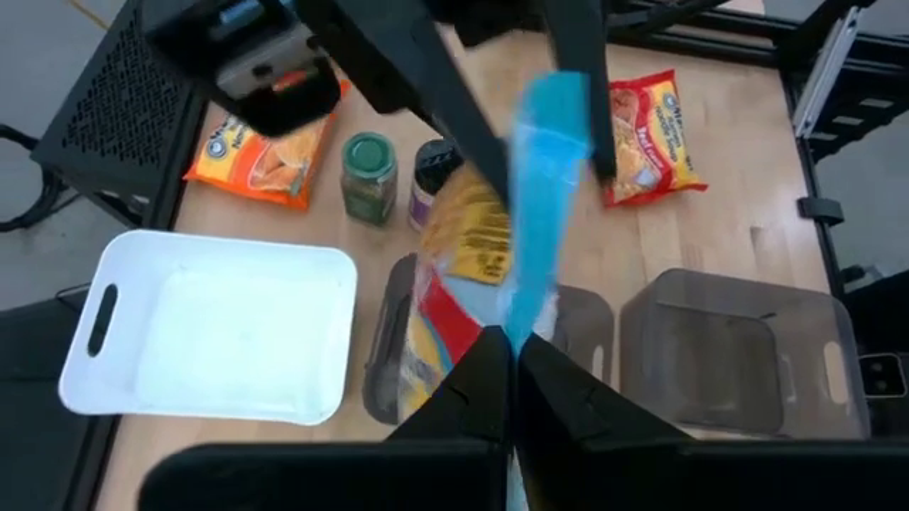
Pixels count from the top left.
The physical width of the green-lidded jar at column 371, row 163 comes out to 46 mm.
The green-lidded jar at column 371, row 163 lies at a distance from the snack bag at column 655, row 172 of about 310 mm.
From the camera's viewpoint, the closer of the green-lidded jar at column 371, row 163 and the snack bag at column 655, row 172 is the green-lidded jar.
